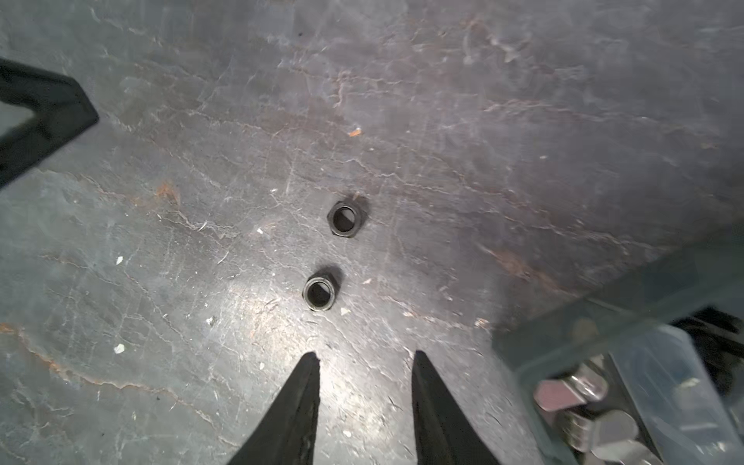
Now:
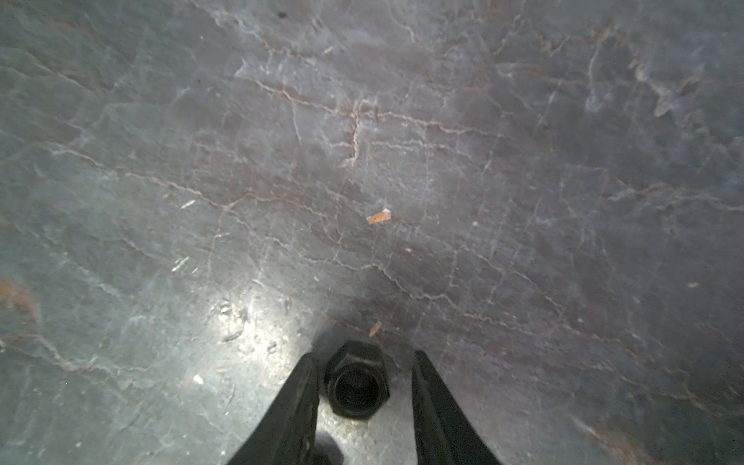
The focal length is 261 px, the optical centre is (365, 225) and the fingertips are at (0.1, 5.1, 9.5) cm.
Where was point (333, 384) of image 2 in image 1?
[331, 216]
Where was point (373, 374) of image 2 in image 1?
[352, 210]
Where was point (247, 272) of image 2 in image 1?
[285, 168]
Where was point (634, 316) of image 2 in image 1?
[509, 178]
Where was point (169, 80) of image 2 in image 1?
[245, 72]
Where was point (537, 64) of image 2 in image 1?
[435, 43]
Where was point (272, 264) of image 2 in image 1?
[298, 163]
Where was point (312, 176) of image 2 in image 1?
[318, 113]
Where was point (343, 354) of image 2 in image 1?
[336, 204]
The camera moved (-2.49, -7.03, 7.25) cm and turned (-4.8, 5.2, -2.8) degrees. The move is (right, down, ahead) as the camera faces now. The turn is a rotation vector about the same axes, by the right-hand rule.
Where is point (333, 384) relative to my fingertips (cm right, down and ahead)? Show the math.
Match in image 1: (331, 216)
Lens distortion: small
Corrected for the turn = (331, 216) rotated by (4.8, -5.2, 2.8) degrees = (307, 191)
Shift in y = 191 - 384 = -193 px
Pixels from centre = 191 - 225 = -34 px
Depth = (focal length * move down - pixels from centre * move ahead) / shift = (261 * (-7.03) - (-34) * 7.25) / (-193) = (-1834.83 - (-246.5)) / (-193) = -1588.33 / (-193) = 8.2 cm
Right of the camera ~ -1.0 cm
Down from the camera ~ 4.7 cm
Offset = (right, down, depth) - fingertips = (-1.0, 4.7, 8.2) - (0.1, 5.1, 9.5) = (-1.1, -0.4, -1.3) cm
Is that point where the fingertips would close? yes
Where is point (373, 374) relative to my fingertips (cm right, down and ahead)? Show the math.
Match in image 1: (352, 210)
Lens distortion: small
Corrected for the turn = (352, 210) rotated by (4.8, -5.2, 2.8) degrees = (329, 186)
Shift in y = 186 - 374 = -188 px
Pixels from centre = 186 - 225 = -39 px
Depth = (focal length * move down - pixels from centre * move ahead) / shift = (261 * (-7.03) - (-39) * 7.25) / (-188) = (-1834.83 - (-282.75)) / (-188) = -1552.08 / (-188) = 8.3 cm
Right of the camera ~ 0.2 cm
Down from the camera ~ 4.4 cm
Offset = (right, down, depth) - fingertips = (0.2, 4.4, 8.3) - (0.1, 5.1, 9.5) = (0.1, -0.7, -1.2) cm
Is that point where the fingertips would close? maybe
